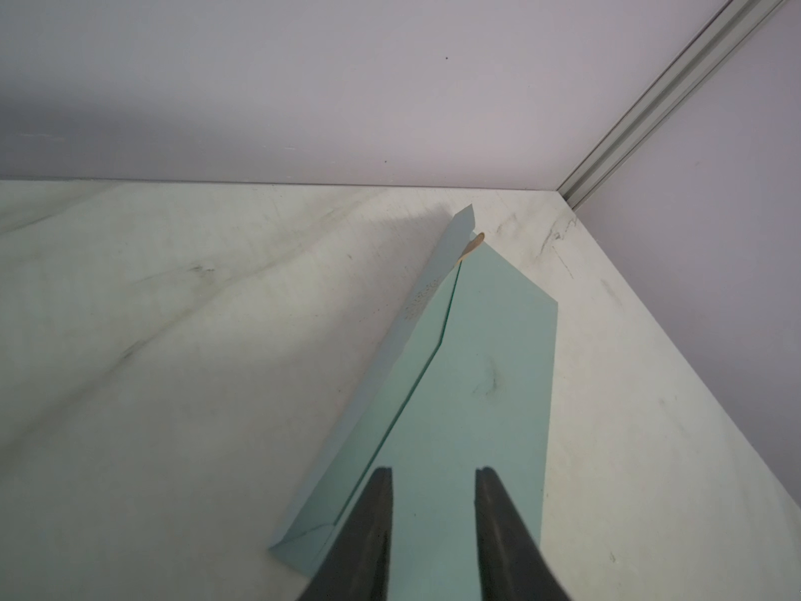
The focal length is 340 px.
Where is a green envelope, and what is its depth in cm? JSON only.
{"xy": [448, 411], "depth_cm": 17.4}
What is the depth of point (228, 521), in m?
0.11
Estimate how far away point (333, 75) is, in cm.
19.0
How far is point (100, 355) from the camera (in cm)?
11.6
